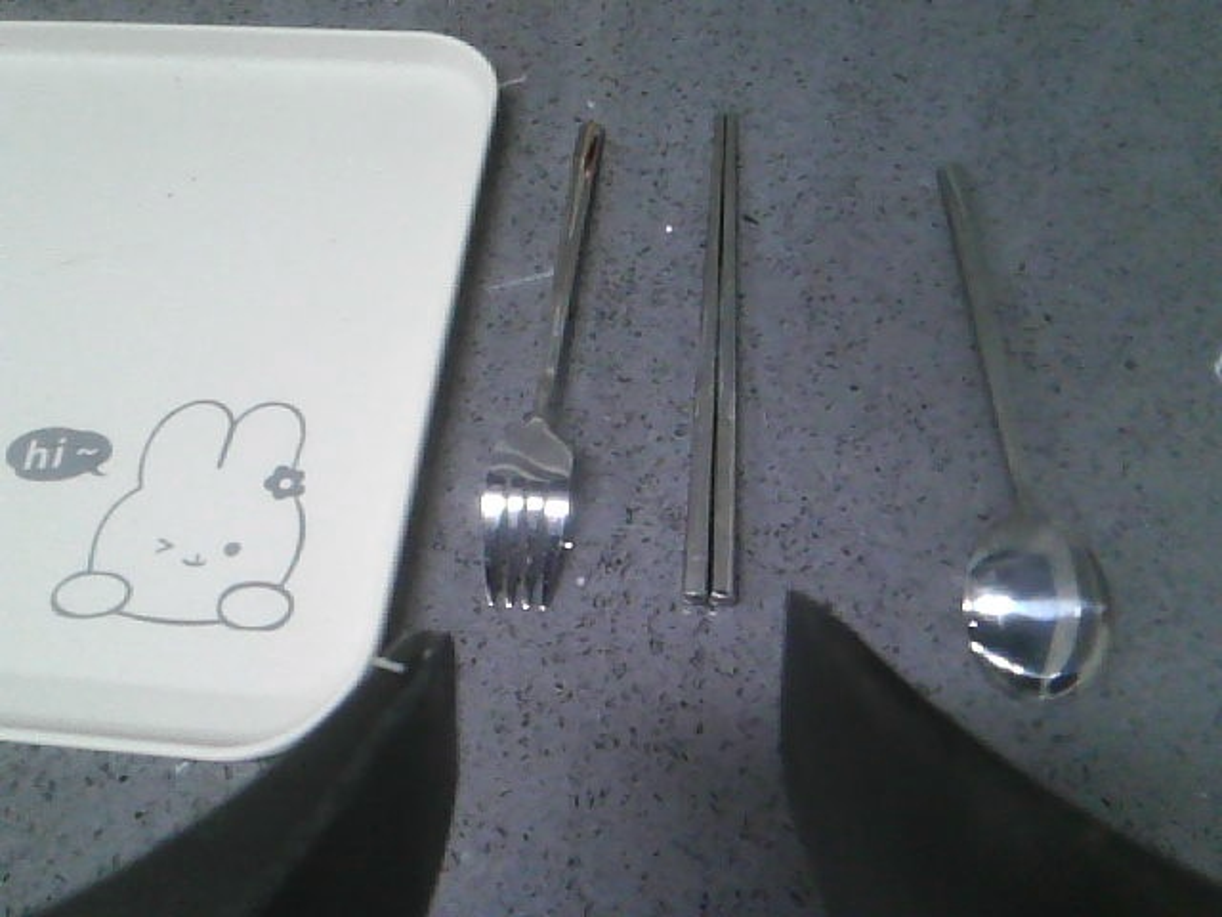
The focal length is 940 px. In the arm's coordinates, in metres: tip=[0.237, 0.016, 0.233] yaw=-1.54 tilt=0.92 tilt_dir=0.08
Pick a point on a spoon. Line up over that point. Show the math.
Spoon: at (1037, 602)
Spot straight below the gripper: (665, 852)
Offset right in the picture ≈ 0.099 m
Offset up in the picture ≈ 0.058 m
Picture right, in the arm's axes = (cos(yaw), sin(yaw)) = (cos(-1.54), sin(-1.54)) = (0.031, -1.000)
Picture up, in the arm's axes = (-sin(yaw), cos(yaw)) = (1.000, 0.031)
Move = offset right × picture right + offset up × picture up = 0.099 × (0.031, -1.000) + 0.058 × (1.000, 0.031) = (0.061, -0.097) m
New position = tip + move = (0.237, 0.016) + (0.061, -0.097) = (0.298, -0.081) m
Length of the move = √(0.061² + (-0.097)²) = 0.115 m
Lined up before moving (within 0.02 m)? 0.115 ≥ 0.02, so no
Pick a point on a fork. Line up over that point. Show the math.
Fork: at (543, 409)
Spot straight below the gripper: (665, 852)
Offset right in the picture ≈ -0.031 m
Offset up in the picture ≈ 0.121 m
Picture right, in the arm's axes = (cos(yaw), sin(yaw)) = (cos(-1.54), sin(-1.54)) = (0.031, -1.000)
Picture up, in the arm's axes = (-sin(yaw), cos(yaw)) = (1.000, 0.031)
Move = offset right × picture right + offset up × picture up = -0.031 × (0.031, -1.000) + 0.121 × (1.000, 0.031) = (0.120, 0.035) m
New position = tip + move = (0.237, 0.016) + (0.120, 0.035) = (0.357, 0.051) m
Length of the move = √(0.120² + 0.035²) = 0.125 m
Lined up before moving (within 0.02 m)? 0.125 ≥ 0.02, so no
